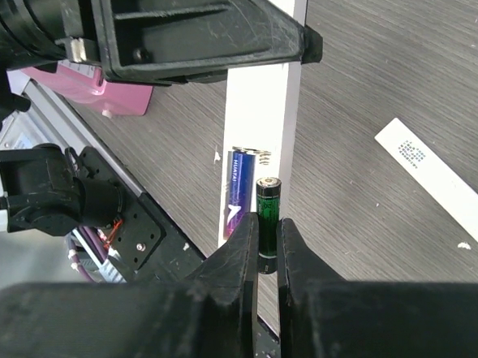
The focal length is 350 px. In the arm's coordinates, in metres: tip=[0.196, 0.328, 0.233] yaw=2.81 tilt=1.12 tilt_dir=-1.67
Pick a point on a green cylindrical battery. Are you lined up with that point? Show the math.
Green cylindrical battery: pixel (268, 204)
Going straight down, the gripper lands at: (366, 238)
Gap right in the picture ≈ 0.008 m (as if seen from straight overhead; perspective puts the point's pixel left of the landing spot)
Gap up in the picture ≈ 0.006 m
Picture right, in the arm's axes = (cos(yaw), sin(yaw)) = (cos(2.81), sin(2.81)) = (-0.946, 0.326)
Picture up, in the arm's axes = (-sin(yaw), cos(yaw)) = (-0.326, -0.946)
Move = gap right × picture right + gap up × picture up = 0.008 × (-0.946, 0.326) + 0.006 × (-0.326, -0.946) = (-0.010, -0.003) m
Goal = tip + move = (0.196, 0.328) + (-0.010, -0.003) = (0.186, 0.325) m
Distance to move = √((-0.010)² + (-0.003)²) = 0.010 m
Lined up (within 0.02 m)? 0.010 < 0.02, so yes
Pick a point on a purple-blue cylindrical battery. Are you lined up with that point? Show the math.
Purple-blue cylindrical battery: pixel (235, 196)
Going straight down, the gripper lands at: (366, 238)
Gap right in the picture ≈ -0.022 m
Gap up in the picture ≈ 0.015 m
Picture right, in the arm's axes = (cos(yaw), sin(yaw)) = (cos(2.81), sin(2.81)) = (-0.946, 0.326)
Picture up, in the arm's axes = (-sin(yaw), cos(yaw)) = (-0.326, -0.946)
Move = gap right × picture right + gap up × picture up = -0.022 × (-0.946, 0.326) + 0.015 × (-0.326, -0.946) = (0.016, -0.021) m
Goal = tip + move = (0.196, 0.328) + (0.016, -0.021) = (0.212, 0.307) m
Distance to move = √(0.016² + (-0.021)²) = 0.026 m
Lined up (within 0.02 m)? 0.026 ≥ 0.02, so no
